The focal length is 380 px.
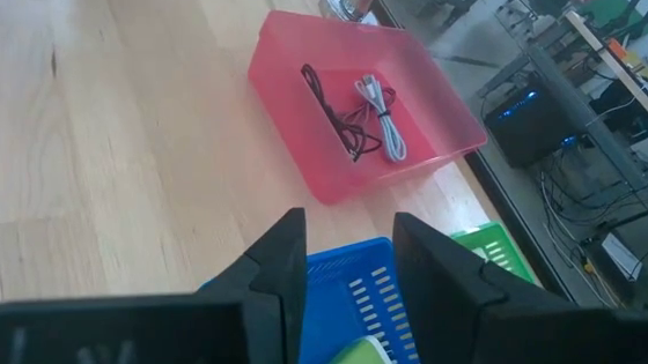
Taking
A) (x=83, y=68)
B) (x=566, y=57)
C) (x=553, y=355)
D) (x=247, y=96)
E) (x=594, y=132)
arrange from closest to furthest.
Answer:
(x=553, y=355)
(x=83, y=68)
(x=247, y=96)
(x=594, y=132)
(x=566, y=57)

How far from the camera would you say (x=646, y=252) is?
3005 mm

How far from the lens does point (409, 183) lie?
1.459ft

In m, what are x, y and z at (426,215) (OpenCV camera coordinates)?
(0.117, 0.038, 0.431)

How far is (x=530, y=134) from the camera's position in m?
2.908

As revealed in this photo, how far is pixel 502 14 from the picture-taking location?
144.80 inches

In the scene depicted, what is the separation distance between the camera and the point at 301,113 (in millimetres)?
331

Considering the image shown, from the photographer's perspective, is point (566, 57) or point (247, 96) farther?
point (566, 57)

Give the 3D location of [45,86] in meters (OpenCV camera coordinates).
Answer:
(-0.196, -0.068, 0.259)

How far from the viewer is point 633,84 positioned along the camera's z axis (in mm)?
2570

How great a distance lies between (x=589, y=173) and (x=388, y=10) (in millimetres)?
3342

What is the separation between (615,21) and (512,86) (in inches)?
32.93

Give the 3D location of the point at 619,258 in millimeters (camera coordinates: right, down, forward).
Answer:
(2188, 565, 2781)

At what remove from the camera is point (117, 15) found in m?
0.329

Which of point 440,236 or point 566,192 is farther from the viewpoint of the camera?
point 566,192

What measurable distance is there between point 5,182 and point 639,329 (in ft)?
0.932

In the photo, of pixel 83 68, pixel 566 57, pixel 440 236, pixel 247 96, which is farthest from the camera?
pixel 566 57

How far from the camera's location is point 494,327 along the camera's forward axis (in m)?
0.061

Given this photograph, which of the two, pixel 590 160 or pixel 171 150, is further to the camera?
pixel 590 160

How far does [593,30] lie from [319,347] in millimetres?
3567

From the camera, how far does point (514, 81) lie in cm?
325.6

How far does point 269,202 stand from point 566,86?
3288mm

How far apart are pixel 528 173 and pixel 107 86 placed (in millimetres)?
3304
